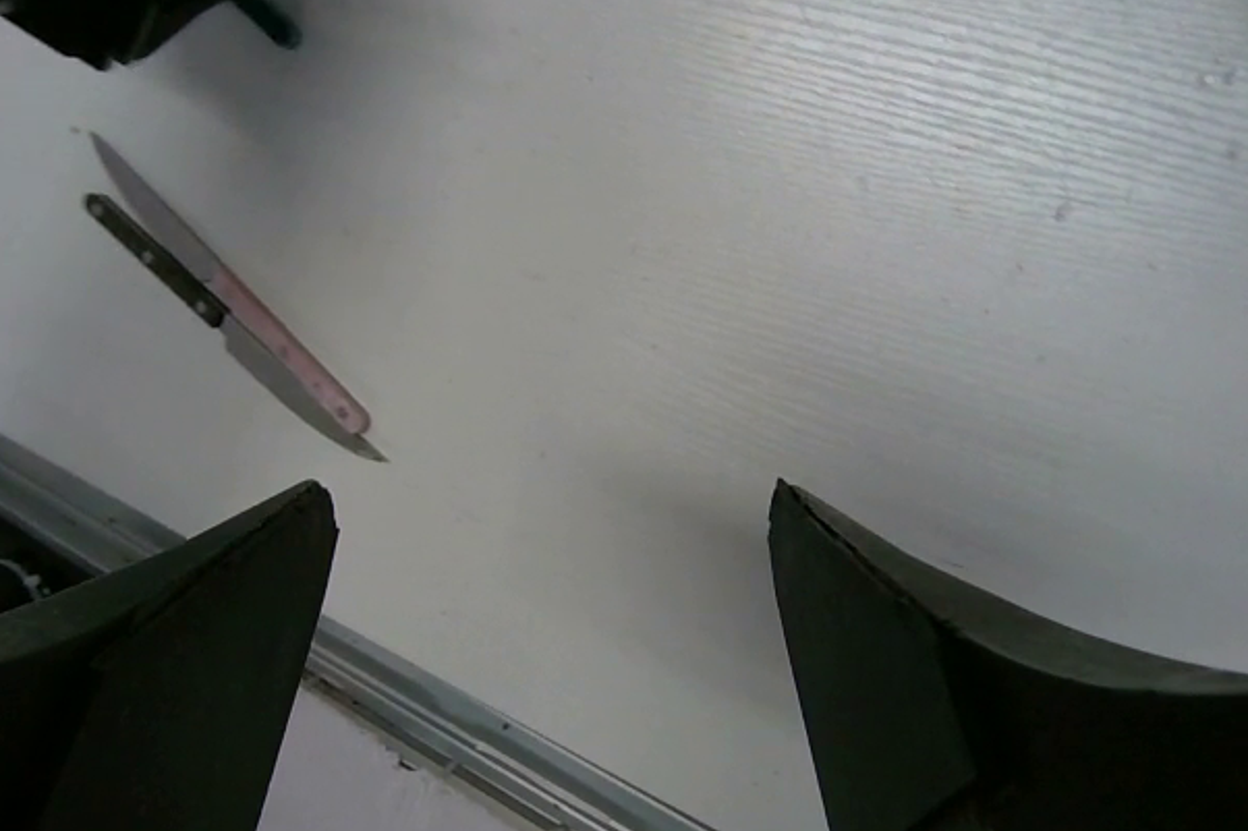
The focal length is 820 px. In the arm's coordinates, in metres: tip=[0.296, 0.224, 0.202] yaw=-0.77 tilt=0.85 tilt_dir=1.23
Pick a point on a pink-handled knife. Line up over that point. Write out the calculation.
Pink-handled knife: pixel (162, 241)
Spot straight below the gripper: (774, 396)
Error right in the image ≈ -0.331 m
Error up in the image ≈ 0.067 m
Image right, in the arm's axes = (cos(yaw), sin(yaw)) = (cos(-0.77), sin(-0.77)) = (0.718, -0.696)
Image up, in the arm's axes = (-sin(yaw), cos(yaw)) = (0.696, 0.718)
Move = error right · image right + error up · image up = -0.331 · (0.718, -0.696) + 0.067 · (0.696, 0.718) = (-0.191, 0.278) m
New position = tip + move = (0.296, 0.224) + (-0.191, 0.278) = (0.105, 0.502) m
Distance to move = √((-0.191)² + 0.278²) = 0.337 m
Already lined up (within 0.02 m)? 0.337 ≥ 0.02, so no
